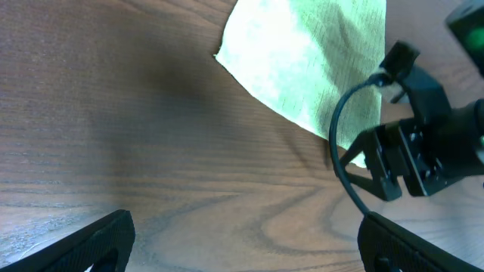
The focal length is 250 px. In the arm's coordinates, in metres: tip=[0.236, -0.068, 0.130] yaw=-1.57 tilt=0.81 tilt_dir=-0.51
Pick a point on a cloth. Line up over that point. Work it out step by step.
Cloth: at (303, 46)
Spot straight below the gripper: (169, 206)
Gap right in the image: about 0.155 m
Gap up in the image: about 0.202 m
Image right, in the arm's axes = (cos(yaw), sin(yaw)) = (cos(-1.57), sin(-1.57)) = (0.001, -1.000)
Image up, in the arm's axes = (-sin(yaw), cos(yaw)) = (1.000, 0.001)
Move = gap right * image right + gap up * image up = 0.155 * (0.001, -1.000) + 0.202 * (1.000, 0.001) = (0.202, -0.155) m
New position = tip + move = (0.236, -0.068) + (0.202, -0.155) = (0.438, -0.223) m
Length of the move = sqrt(0.202^2 + (-0.155)^2) = 0.255 m
Lined up already (within 0.02 m)? 0.255 >= 0.02, so no
